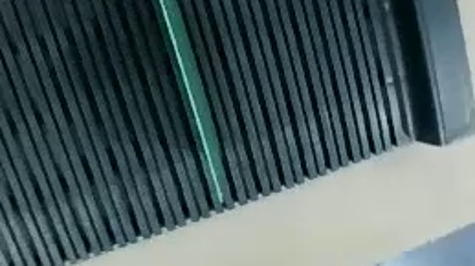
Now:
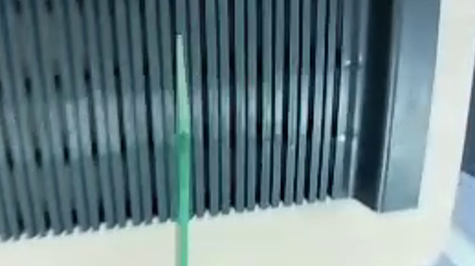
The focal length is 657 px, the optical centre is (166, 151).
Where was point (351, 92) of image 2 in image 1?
[386, 38]
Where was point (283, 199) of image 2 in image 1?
[351, 156]
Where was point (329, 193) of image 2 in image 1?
[392, 139]
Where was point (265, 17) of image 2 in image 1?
out of view
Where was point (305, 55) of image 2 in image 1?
[335, 15]
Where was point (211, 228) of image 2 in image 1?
[291, 203]
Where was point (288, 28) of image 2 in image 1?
out of view
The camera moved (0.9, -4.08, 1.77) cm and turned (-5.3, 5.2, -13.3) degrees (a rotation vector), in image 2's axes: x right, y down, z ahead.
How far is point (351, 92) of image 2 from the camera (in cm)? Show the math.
Same point in image 1: (386, 38)
Lens distortion: too large to triangulate
Depth by eye ≈ 37.2 cm
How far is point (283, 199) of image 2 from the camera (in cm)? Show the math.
Same point in image 1: (351, 156)
Lens distortion: too large to triangulate
Depth by eye ≈ 39.9 cm
